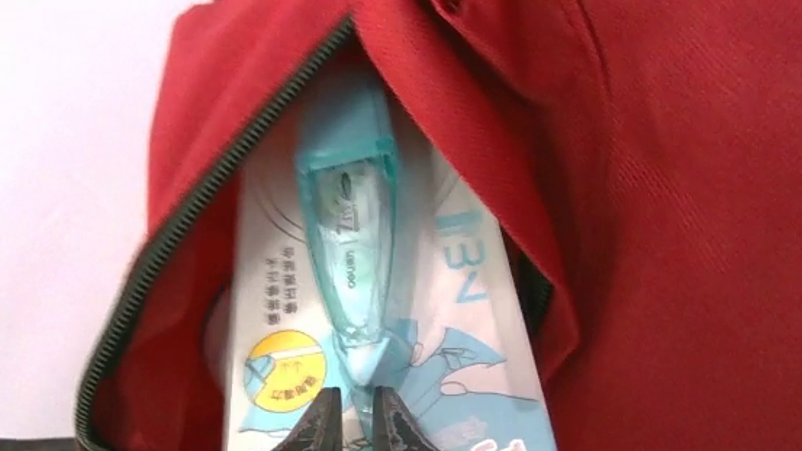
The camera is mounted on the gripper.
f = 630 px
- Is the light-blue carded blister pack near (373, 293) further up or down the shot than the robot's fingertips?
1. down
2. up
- 2
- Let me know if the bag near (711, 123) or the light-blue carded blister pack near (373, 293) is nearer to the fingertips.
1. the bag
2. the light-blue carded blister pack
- 2
